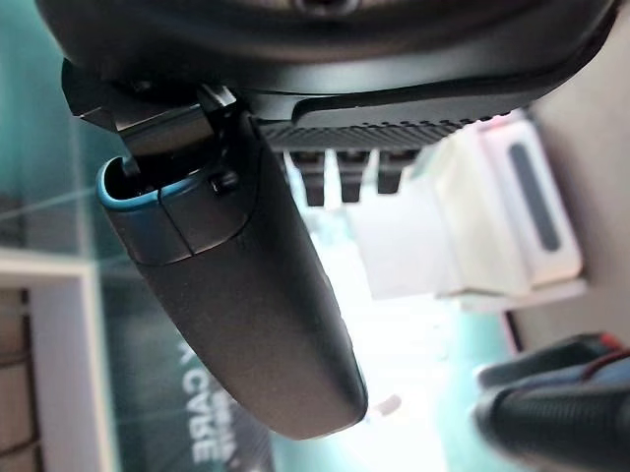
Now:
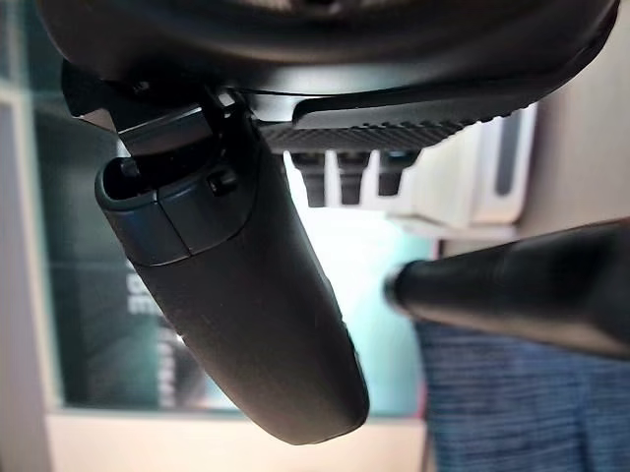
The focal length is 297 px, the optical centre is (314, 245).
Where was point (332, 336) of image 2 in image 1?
on the gripper
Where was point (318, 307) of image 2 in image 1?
on the gripper
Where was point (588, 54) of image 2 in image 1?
on the gripper
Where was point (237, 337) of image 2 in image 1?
on the gripper
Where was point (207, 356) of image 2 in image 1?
on the gripper
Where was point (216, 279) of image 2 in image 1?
on the gripper
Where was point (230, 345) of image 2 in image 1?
on the gripper
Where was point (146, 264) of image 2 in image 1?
on the gripper
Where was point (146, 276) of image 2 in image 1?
on the gripper
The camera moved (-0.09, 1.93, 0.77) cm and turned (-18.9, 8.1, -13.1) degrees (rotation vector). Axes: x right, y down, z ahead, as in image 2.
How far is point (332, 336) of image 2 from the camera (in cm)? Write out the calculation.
In image 1: it moves with the camera, so can't triangulate
Depth ~ 8.2 cm
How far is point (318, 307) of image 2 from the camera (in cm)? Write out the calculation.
In image 1: it moves with the camera, so can't triangulate
Depth ~ 7.7 cm
